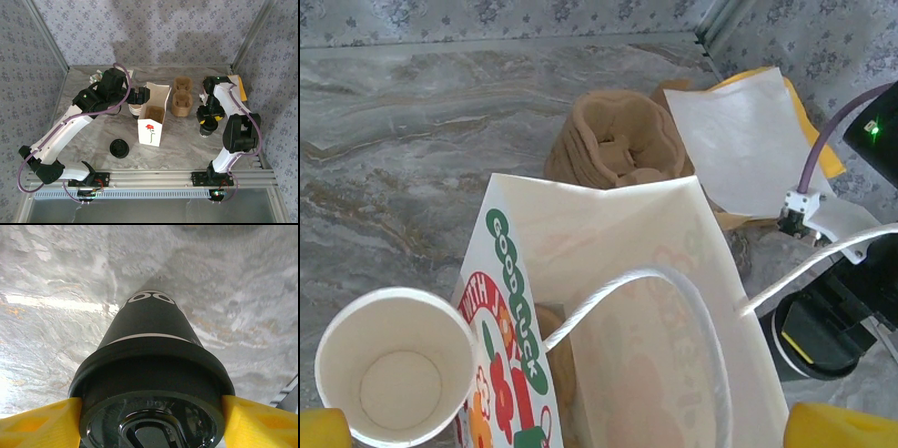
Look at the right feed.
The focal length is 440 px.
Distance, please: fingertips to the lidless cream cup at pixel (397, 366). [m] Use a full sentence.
From the fingertips, the distance to the lidless cream cup at pixel (397, 366) comes to 0.285 m.
